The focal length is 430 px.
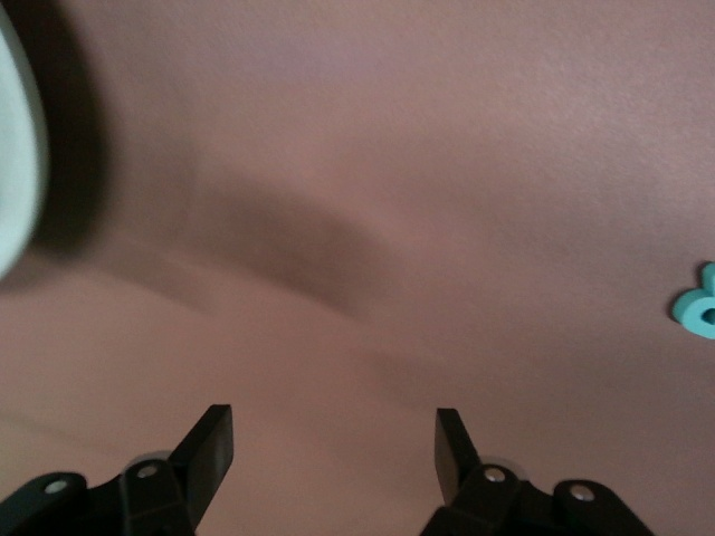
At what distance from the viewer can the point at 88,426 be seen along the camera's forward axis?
0.913 feet

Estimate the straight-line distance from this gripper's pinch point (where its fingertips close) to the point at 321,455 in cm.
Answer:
12.5

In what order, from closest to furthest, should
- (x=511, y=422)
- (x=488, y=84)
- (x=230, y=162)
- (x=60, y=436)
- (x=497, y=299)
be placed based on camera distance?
(x=488, y=84), (x=230, y=162), (x=497, y=299), (x=511, y=422), (x=60, y=436)

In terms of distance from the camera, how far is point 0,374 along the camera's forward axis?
262 millimetres

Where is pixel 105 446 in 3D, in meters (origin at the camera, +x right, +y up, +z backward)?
(-0.170, -0.115, -0.286)

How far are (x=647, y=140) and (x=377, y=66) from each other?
0.116 m

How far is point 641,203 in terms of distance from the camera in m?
0.190

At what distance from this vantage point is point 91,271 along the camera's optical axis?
0.224 metres

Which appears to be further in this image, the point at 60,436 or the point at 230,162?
the point at 60,436

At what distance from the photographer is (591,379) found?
0.235m

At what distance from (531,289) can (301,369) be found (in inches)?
5.14

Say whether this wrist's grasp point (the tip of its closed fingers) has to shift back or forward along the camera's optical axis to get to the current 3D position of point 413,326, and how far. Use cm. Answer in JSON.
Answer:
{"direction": "forward", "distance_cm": 6.3}

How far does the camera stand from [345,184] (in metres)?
0.196

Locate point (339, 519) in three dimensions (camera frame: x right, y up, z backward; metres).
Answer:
(-0.016, -0.175, -0.305)

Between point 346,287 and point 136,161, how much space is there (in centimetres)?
11.4

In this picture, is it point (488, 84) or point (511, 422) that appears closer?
point (488, 84)

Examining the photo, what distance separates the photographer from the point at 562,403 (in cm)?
24.4

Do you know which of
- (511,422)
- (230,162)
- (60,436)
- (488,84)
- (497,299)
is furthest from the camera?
(60,436)

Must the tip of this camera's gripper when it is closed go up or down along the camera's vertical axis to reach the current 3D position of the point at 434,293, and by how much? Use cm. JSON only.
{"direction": "up", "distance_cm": 5.2}

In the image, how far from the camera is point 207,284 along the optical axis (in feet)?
0.734

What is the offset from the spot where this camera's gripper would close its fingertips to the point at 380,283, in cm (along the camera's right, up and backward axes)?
(2.0, 5.7, -5.3)

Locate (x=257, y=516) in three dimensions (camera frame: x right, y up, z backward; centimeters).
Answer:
(-7.5, -17.6, -30.9)

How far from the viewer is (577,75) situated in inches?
6.67

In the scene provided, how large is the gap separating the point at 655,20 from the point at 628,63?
15mm

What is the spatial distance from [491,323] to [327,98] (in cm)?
13.5
